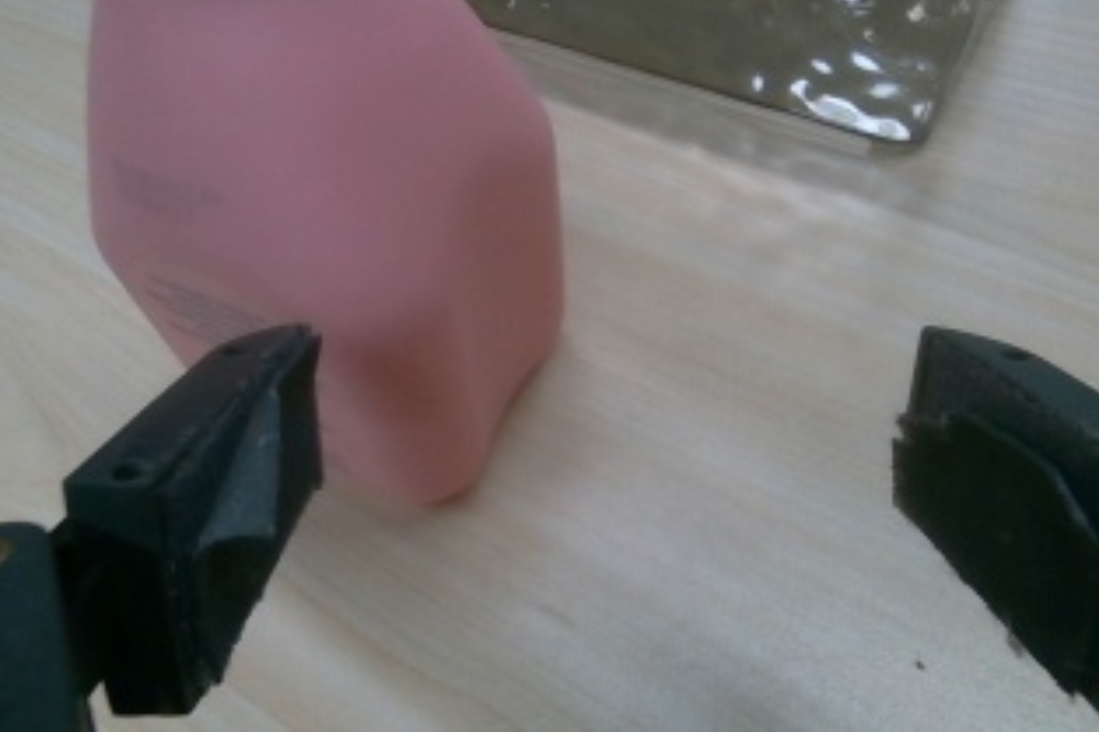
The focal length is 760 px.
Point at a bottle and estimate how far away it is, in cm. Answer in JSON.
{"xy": [320, 138], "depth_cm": 10.1}
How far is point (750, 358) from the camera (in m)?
0.183
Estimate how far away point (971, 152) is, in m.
0.223
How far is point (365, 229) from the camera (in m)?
0.108
